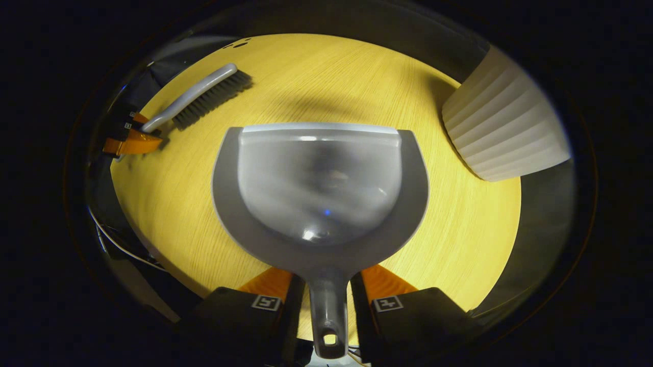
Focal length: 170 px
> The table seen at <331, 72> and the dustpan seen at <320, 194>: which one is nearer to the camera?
The dustpan is the nearer one.
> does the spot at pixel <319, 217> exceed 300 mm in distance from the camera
No
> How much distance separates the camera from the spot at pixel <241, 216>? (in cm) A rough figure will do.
Its depth is about 13 cm.
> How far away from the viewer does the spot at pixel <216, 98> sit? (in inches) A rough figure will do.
Around 6 in.
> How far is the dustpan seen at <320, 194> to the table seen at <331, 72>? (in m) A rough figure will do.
Close to 0.22 m.
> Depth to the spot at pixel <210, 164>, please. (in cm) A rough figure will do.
That's 15 cm.
